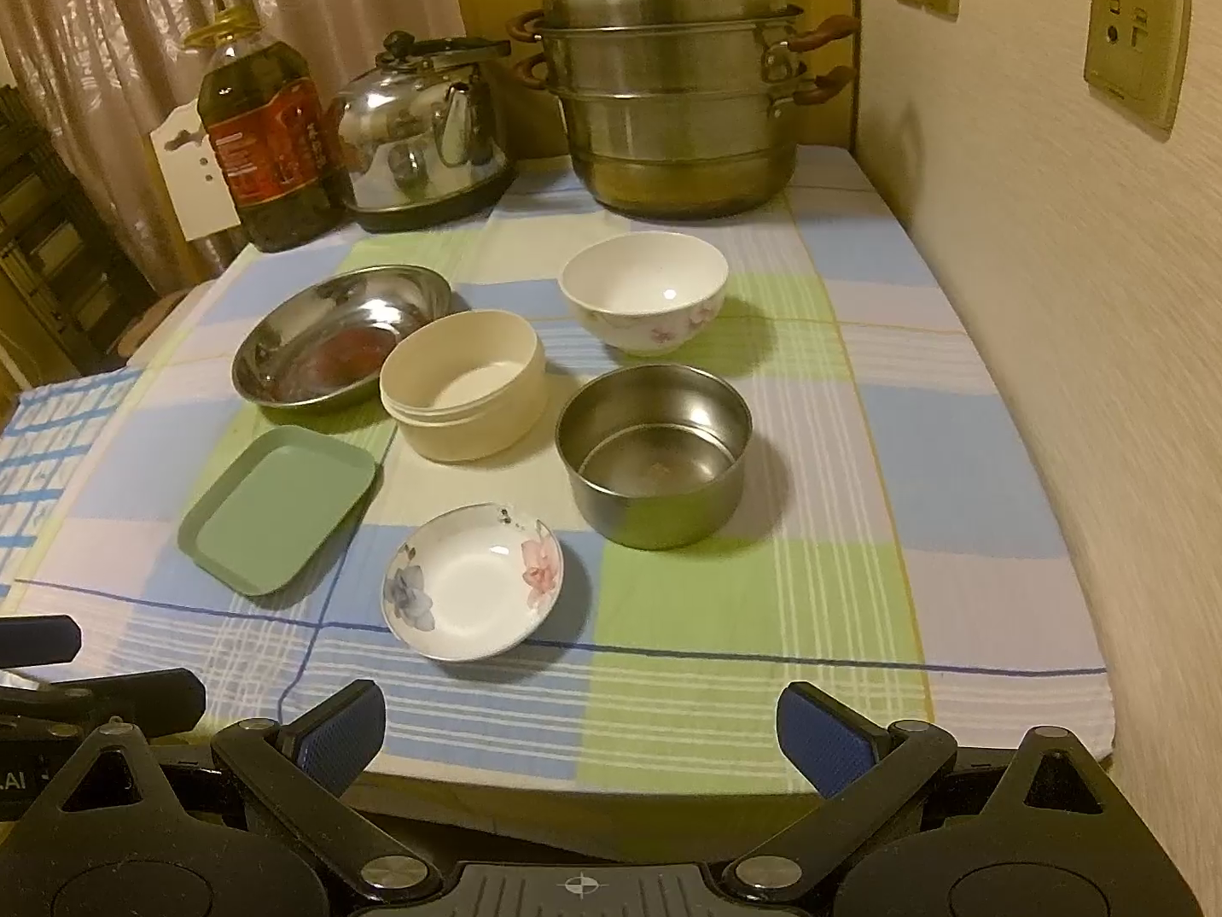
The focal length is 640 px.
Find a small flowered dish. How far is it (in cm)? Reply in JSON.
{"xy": [474, 581], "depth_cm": 36.8}
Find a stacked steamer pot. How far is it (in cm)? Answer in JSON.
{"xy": [672, 90], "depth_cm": 48.7}
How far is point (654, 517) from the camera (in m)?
0.343
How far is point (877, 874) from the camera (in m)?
0.053
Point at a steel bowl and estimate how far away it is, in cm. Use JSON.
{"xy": [655, 453], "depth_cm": 40.9}
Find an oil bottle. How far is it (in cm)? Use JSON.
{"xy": [271, 159], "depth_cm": 63.8}
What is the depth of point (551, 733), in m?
0.308
